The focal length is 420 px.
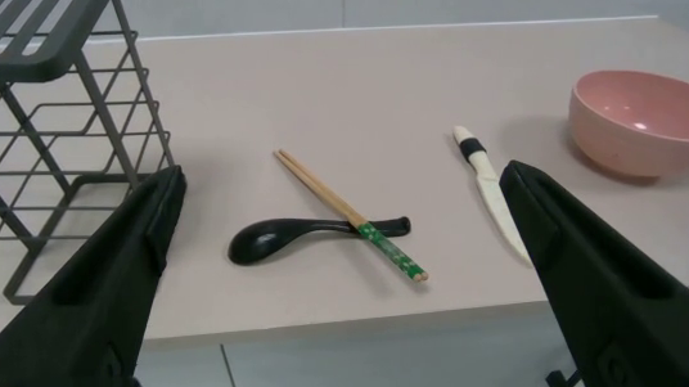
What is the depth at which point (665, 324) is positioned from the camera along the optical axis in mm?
78

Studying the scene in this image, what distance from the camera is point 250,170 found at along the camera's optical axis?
0.456 meters

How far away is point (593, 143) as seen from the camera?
17.82 inches

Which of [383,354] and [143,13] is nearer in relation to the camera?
[383,354]

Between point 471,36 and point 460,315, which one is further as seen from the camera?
point 471,36

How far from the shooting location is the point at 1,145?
0.473 m

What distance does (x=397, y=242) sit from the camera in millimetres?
385

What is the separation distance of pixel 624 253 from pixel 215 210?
1.189 ft

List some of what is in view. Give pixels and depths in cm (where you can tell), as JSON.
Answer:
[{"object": "spoon", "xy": [292, 234], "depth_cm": 35.8}, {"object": "rack", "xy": [22, 108]}]

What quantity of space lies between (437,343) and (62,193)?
39.5cm

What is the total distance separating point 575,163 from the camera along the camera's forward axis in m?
0.488

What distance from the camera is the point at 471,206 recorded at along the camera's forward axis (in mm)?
427

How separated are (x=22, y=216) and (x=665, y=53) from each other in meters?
0.961

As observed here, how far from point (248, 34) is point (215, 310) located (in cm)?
57.5

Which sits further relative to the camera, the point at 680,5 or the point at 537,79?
the point at 680,5

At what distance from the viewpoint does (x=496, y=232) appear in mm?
400

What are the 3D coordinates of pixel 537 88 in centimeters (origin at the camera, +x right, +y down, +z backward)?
(27.6, -15.1, -62.7)

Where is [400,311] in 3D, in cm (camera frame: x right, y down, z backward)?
(4.3, 9.2, -33.0)
